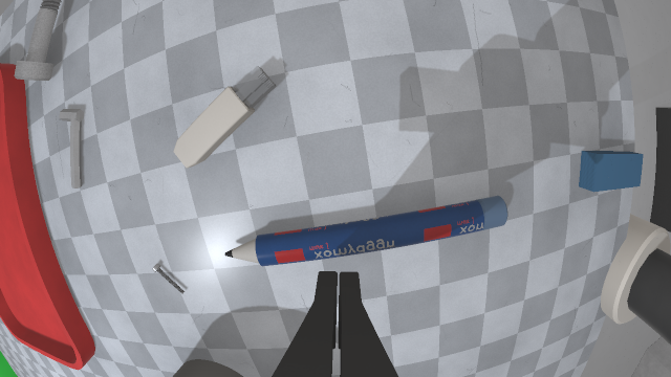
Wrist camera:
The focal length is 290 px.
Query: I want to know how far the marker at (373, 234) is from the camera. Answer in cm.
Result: About 12.5 cm.
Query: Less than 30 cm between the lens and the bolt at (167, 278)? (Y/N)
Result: Y.
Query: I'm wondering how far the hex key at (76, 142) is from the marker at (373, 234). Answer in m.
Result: About 0.183 m.
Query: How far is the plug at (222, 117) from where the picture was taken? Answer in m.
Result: About 0.117 m.
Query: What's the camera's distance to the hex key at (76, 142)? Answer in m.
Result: About 0.126 m.
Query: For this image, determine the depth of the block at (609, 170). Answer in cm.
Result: About 11.7 cm.
